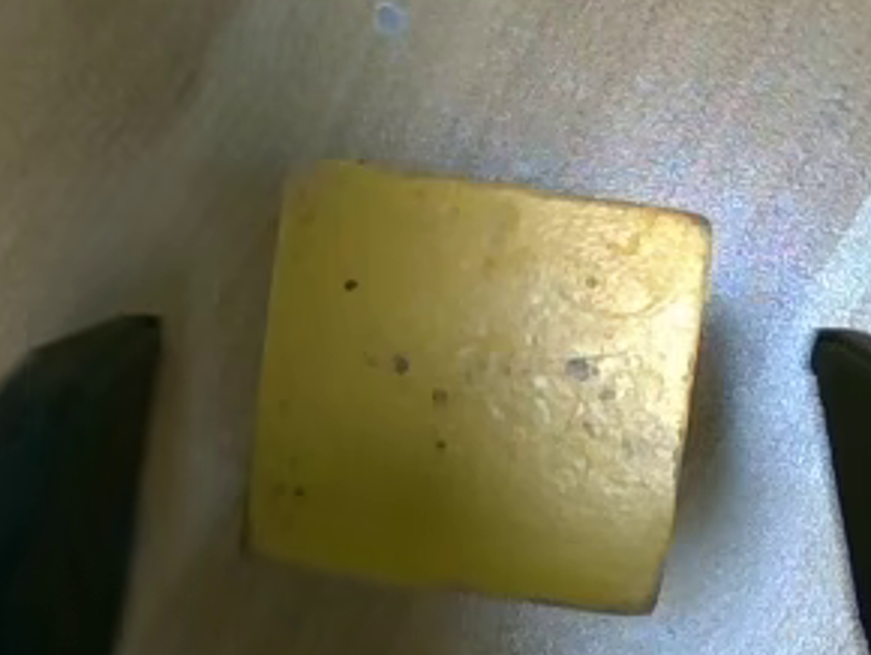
Operator: is the yellow block over 20 millimeters wide
True or false?
Robot: true
Operator: What's the range from the camera to the yellow block? Tell me briefly.
Robot: The yellow block has a depth from the camera of 104 millimeters.
